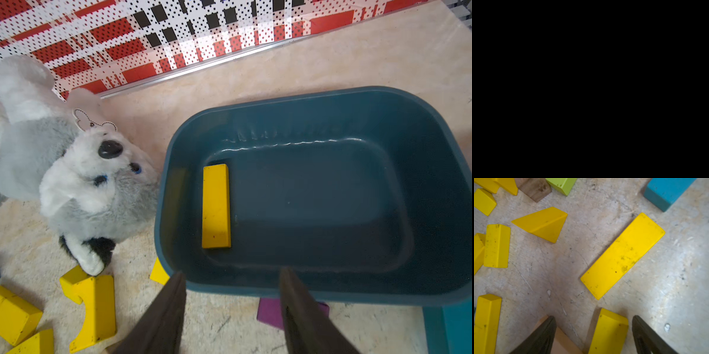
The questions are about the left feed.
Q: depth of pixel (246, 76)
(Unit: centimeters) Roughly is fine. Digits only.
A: 32
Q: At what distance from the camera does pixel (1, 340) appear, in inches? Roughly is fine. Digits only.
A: 9
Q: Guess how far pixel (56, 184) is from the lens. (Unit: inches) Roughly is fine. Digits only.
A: 7
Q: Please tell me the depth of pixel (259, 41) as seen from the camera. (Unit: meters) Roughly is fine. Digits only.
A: 0.36
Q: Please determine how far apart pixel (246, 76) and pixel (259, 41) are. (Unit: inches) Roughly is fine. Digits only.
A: 4
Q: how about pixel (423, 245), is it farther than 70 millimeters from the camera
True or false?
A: True
